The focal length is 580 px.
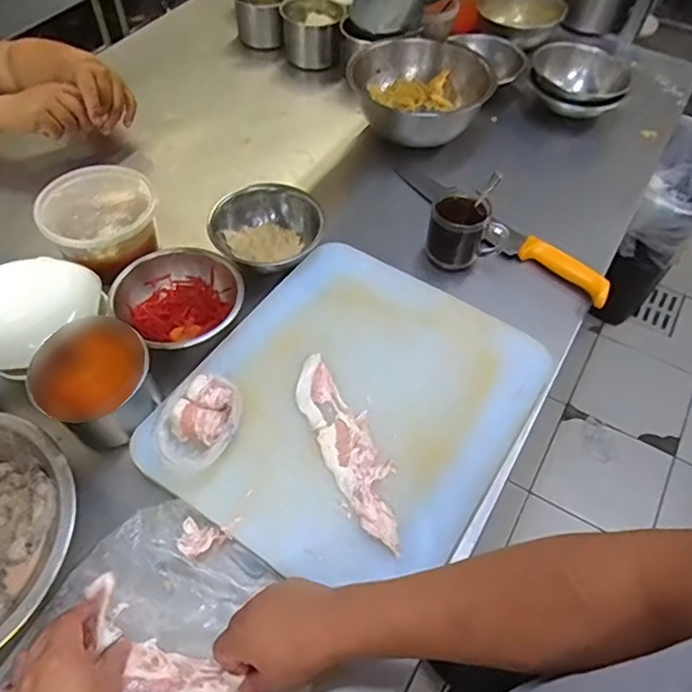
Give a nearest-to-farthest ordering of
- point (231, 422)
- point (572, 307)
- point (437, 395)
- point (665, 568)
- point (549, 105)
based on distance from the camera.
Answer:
point (665, 568) → point (231, 422) → point (437, 395) → point (572, 307) → point (549, 105)

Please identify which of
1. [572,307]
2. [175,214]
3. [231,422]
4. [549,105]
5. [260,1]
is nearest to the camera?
[231,422]

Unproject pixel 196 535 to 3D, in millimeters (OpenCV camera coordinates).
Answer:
(-148, 188, 573)

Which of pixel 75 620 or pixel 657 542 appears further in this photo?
pixel 75 620

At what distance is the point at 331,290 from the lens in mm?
735

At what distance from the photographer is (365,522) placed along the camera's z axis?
0.566 meters

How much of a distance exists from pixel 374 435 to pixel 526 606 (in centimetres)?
26.8

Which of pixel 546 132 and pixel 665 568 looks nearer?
pixel 665 568

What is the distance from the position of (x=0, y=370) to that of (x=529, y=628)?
0.603 m

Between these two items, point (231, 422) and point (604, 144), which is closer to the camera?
point (231, 422)

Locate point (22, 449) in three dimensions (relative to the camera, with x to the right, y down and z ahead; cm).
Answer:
(-33.5, 10.7, 59.7)

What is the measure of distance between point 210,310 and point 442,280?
326 millimetres

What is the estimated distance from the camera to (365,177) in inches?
37.64

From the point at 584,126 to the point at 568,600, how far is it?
92.5cm

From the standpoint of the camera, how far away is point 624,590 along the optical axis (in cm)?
35.2

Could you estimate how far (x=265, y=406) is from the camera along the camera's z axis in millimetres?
634

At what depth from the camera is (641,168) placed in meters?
1.097

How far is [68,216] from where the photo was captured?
747 mm

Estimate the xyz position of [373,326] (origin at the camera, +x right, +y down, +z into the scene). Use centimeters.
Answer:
(3.4, -2.4, 70.8)

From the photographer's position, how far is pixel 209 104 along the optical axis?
1049 millimetres

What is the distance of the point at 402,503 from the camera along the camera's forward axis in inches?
23.01

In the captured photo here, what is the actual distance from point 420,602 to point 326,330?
1.167ft

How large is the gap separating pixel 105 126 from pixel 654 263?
1.458 metres
